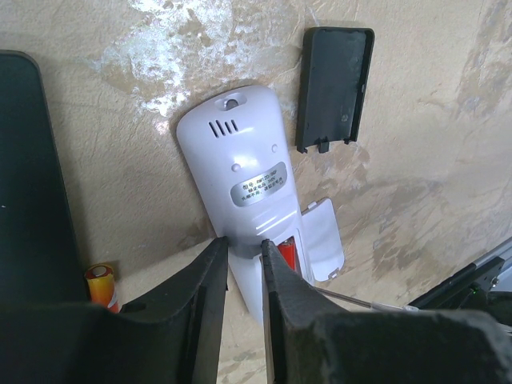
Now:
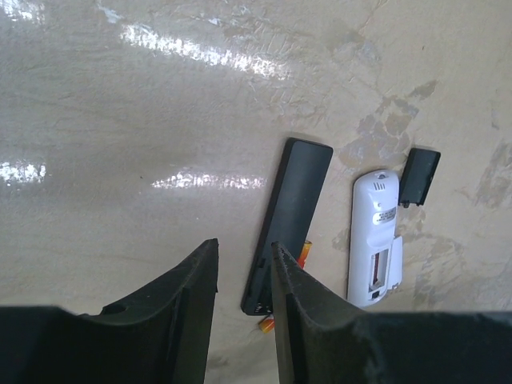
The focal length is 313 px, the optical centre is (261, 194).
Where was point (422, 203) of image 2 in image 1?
[354, 137]
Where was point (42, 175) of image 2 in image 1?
out of view
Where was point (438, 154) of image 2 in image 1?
[369, 33]
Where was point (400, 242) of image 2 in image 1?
[327, 210]
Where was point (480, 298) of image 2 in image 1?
[471, 236]
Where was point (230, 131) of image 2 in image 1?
out of view
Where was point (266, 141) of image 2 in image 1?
out of view
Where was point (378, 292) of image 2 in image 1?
hidden
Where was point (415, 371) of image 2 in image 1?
on the gripper
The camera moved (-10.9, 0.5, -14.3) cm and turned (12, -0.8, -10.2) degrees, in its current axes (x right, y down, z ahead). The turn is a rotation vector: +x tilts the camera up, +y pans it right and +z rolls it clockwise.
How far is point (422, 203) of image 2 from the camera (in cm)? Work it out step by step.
In image 1: (354, 137)
Lens distortion: small
With the camera's turn undone = (354, 137) rotated by (-12, 0.8, 10.2) degrees = (361, 220)
Shift in x = 361 - 422 = -61 px
Pixels from centre = 361 - 261 = 100 px
Depth = (focal length * move right - pixels from centre * move ahead) / shift = (313 * (-10.9) - 100 * (-14.3)) / (-61) = (-3411.7 - (-1430)) / (-61) = -1981.7 / (-61) = 32.5 cm
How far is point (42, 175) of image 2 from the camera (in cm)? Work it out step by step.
In image 1: out of view, so can't triangulate
Estimated depth: about 16.6 cm
